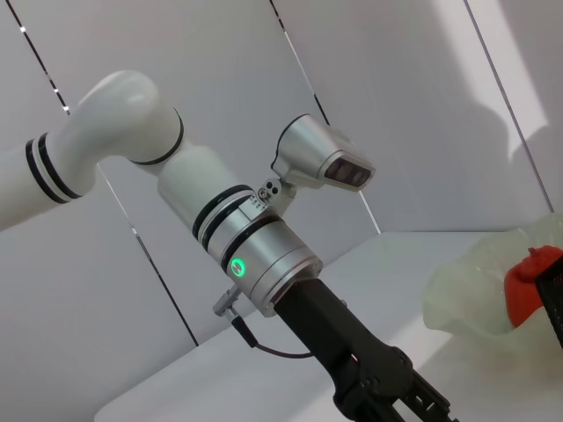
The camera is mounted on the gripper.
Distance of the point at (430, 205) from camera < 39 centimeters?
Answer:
No.
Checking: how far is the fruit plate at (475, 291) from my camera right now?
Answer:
Approx. 56.0 centimeters.
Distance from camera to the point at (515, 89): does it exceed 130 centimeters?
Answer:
No.
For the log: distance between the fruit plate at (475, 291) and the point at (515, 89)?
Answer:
Approx. 24.5 centimeters.
